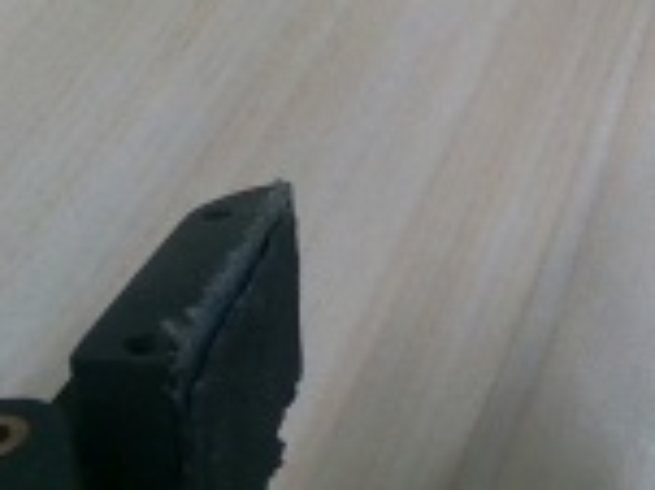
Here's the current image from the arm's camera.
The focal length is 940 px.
**Question:** How far is pixel (x=483, y=271) from where the picture was taken? I need it in centimeters. A rough figure will do.
**Answer:** 14 centimeters.

**Question:** Give the depth of pixel (x=62, y=223) relative to the camera. I need it in centimeters. A rough figure will do.
**Answer:** 14 centimeters.

**Question:** How big is the depth gap between pixel (x=409, y=19) and pixel (x=596, y=479)? I need it in centimeters. A rough figure will do.
**Answer:** 2 centimeters.

